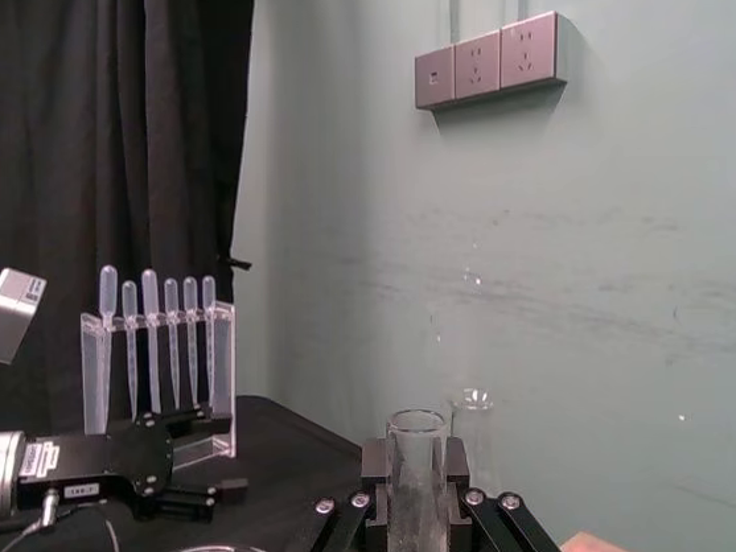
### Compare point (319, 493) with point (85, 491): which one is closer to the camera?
point (85, 491)

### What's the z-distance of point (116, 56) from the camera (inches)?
38.1

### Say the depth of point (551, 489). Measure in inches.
29.8

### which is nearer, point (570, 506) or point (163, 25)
point (570, 506)

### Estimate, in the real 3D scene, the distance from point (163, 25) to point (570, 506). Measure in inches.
39.4

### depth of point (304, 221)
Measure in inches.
47.6

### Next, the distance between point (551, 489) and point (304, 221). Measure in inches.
29.8

